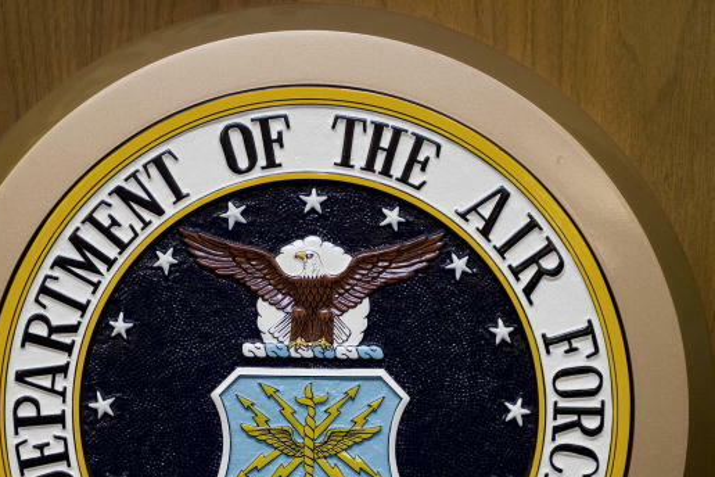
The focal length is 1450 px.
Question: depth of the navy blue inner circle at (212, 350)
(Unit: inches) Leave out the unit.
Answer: 43.9

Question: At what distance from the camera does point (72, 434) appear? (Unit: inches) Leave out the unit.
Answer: 43.6

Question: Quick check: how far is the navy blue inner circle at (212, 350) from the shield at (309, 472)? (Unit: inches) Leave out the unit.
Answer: 4.7

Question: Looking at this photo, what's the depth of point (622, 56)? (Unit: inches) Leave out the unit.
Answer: 44.8

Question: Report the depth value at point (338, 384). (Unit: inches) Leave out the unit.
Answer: 44.0

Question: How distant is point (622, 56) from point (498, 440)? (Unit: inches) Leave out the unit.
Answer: 12.5

